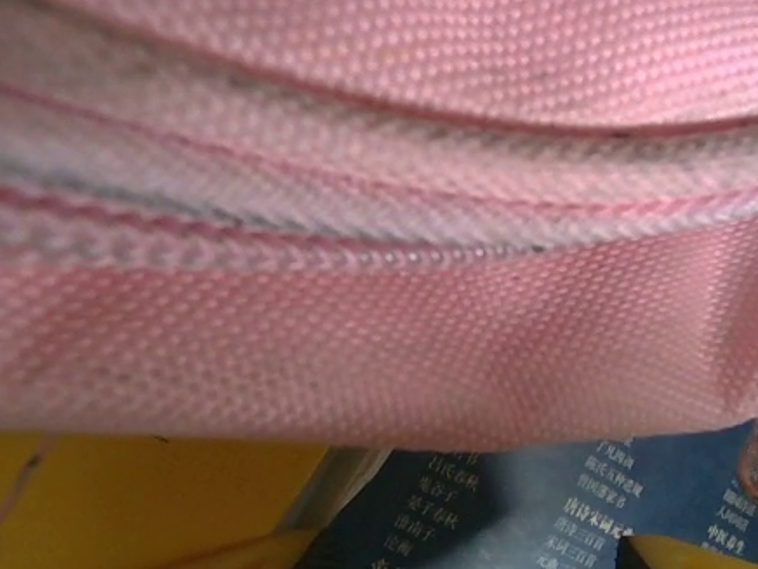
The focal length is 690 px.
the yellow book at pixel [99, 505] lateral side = Left
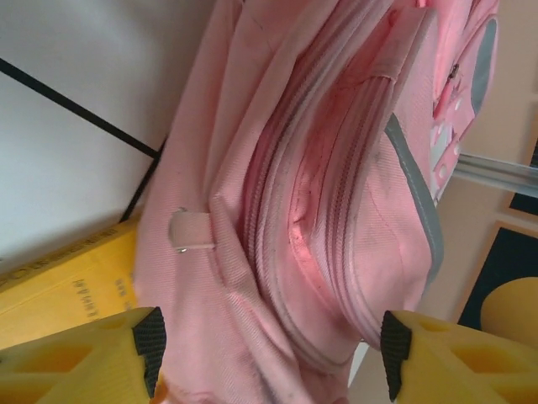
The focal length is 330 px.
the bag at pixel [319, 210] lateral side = Right
